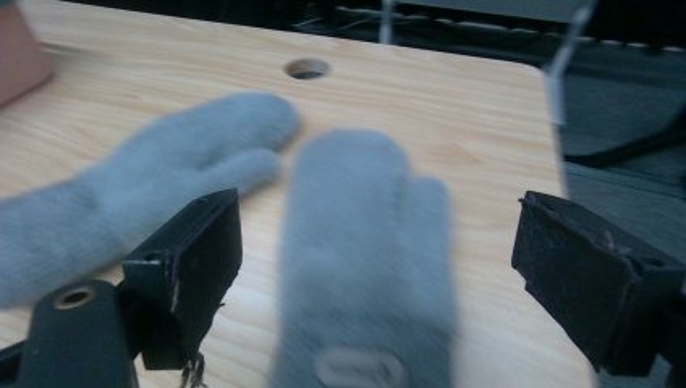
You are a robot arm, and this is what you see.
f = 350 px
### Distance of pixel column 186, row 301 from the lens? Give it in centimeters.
About 7 cm.

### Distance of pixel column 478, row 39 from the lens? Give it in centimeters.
About 175 cm.

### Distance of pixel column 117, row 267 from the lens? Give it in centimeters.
About 21 cm.

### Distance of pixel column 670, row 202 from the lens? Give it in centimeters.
About 105 cm.

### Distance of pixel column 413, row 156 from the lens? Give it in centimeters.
About 29 cm.

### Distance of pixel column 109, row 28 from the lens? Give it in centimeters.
About 46 cm.

